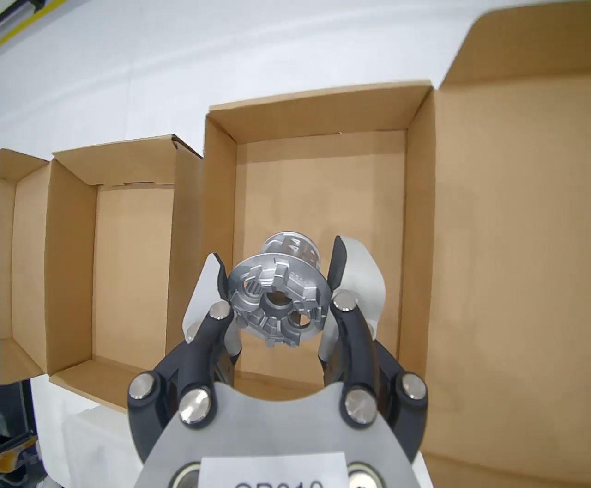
Q: Taking depth into account, what's the distance between the spot at pixel (479, 458) and the grey cast metal hub @ (276, 296)?
Options: 21.4 cm | 9.0 cm | 13.9 cm
A: 21.4 cm
Q: Taking depth into account, what's the distance between the spot at pixel (305, 266) and the spot at pixel (154, 333)?
Options: 99.6 cm | 30.6 cm | 179.8 cm | 55.2 cm
A: 30.6 cm
Q: Taking depth into account, what's the distance between the spot at pixel (148, 5) and the spot at pixel (358, 312)?
Options: 121.7 cm | 57.5 cm
A: 57.5 cm
Q: Taking depth into account, what's the distance between the spot at pixel (171, 76) and the spot at pixel (230, 309)?
Options: 39.4 cm | 84.2 cm | 179.9 cm | 384.6 cm
A: 39.4 cm
Q: What's the camera's distance to the grey cast metal hub @ (276, 296)?
Options: 18.8 cm | 12.2 cm
A: 12.2 cm
